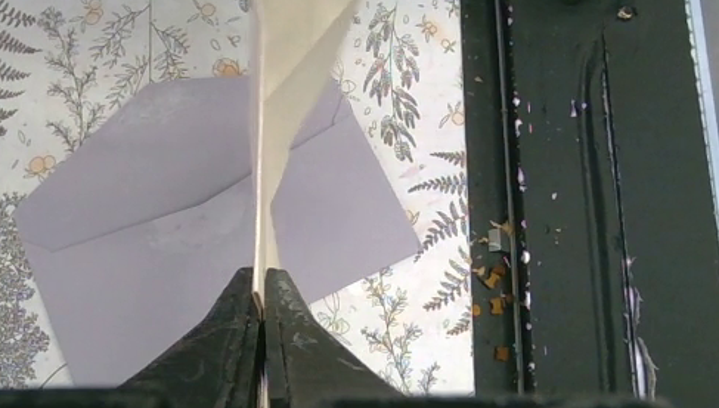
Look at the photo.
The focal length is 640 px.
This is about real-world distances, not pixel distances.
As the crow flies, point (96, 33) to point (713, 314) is 420 mm.
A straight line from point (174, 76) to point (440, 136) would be 175 mm long.
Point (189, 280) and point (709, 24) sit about 379 mm from each other.
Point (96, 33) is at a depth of 398 mm.
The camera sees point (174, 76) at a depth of 399 mm.
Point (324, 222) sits 389 mm from the camera.
